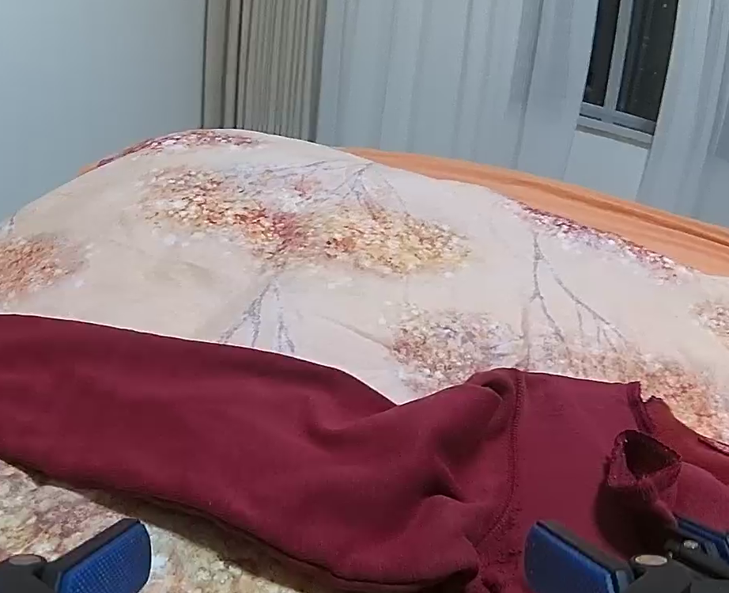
is the spot at (x=307, y=444) closer than 70 centimetres to the camera
(yes/no) -> Yes
I'd like the distance from the camera to the spot at (x=558, y=473). A rough figure will do. Answer in a sentence. -> Looking through the camera, the spot at (x=558, y=473) is about 31 centimetres away.
Is the spot at (x=193, y=151) farther from the camera than the spot at (x=326, y=566)? (yes/no) -> Yes
Identify the one closer to the camera: the spot at (x=525, y=370) or the spot at (x=279, y=74). Answer in a sentence. -> Of the spot at (x=525, y=370) and the spot at (x=279, y=74), the lower depth value goes to the spot at (x=525, y=370).
